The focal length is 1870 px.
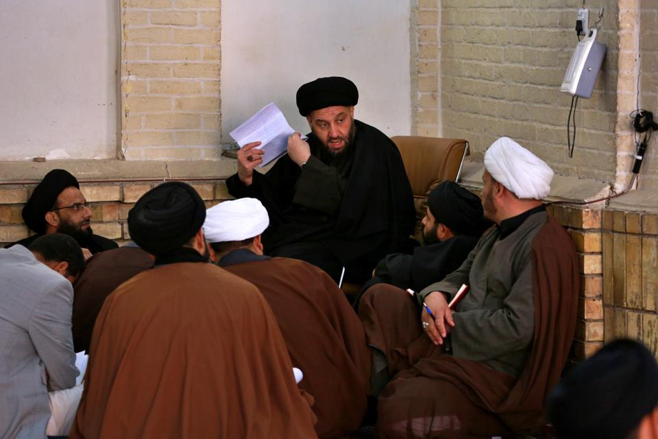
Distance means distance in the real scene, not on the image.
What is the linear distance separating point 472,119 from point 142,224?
570cm

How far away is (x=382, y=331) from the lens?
8.89 m

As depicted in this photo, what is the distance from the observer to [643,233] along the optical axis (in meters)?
8.50

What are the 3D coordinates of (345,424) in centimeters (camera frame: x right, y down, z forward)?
(8, 92, 839)

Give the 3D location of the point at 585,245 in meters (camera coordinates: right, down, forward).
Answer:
(1.20, 0.12, 8.79)

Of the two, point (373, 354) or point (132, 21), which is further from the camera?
point (132, 21)

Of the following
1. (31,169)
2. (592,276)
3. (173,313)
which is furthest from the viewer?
(31,169)

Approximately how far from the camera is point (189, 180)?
11.5 metres

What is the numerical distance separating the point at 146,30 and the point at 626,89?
3.50m

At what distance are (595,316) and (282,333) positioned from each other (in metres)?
1.68

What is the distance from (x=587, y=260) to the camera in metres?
8.80

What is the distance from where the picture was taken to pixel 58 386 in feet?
25.0

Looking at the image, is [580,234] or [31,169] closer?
[580,234]

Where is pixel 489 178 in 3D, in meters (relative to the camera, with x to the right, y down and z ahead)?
(0.76, -0.20, 8.92)

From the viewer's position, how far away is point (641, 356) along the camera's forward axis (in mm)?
3424

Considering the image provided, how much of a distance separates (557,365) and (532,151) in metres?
2.38

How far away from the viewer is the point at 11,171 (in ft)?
36.7

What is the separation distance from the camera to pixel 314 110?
11.0 m

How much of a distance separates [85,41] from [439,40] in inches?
97.6

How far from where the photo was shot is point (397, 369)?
8.92m

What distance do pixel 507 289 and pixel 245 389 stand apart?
2.42 metres

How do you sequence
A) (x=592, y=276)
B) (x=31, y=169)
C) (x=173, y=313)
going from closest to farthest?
(x=173, y=313)
(x=592, y=276)
(x=31, y=169)
